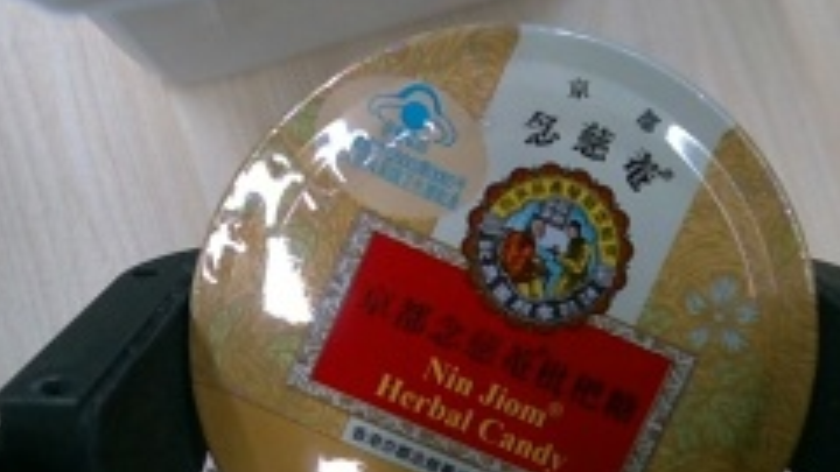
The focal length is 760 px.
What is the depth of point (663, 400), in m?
0.080
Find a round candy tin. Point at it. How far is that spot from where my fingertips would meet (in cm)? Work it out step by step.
Where the fingertips would meet: pixel (472, 281), depth ≈ 11.2 cm
Round candy tin: pixel (502, 295), depth ≈ 7.9 cm
Forward = object depth - fingertip depth = 7.9 - 11.2 = -3.3 cm
Right of the fingertips ≈ 0.1 cm
Down from the fingertips ≈ 0.0 cm
Total distance = √(forward² + right² + down²) = √((-3.3)² + 0.1² + 0.0²) = 3.3 cm
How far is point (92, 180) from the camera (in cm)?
23.7
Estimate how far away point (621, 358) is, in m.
0.079
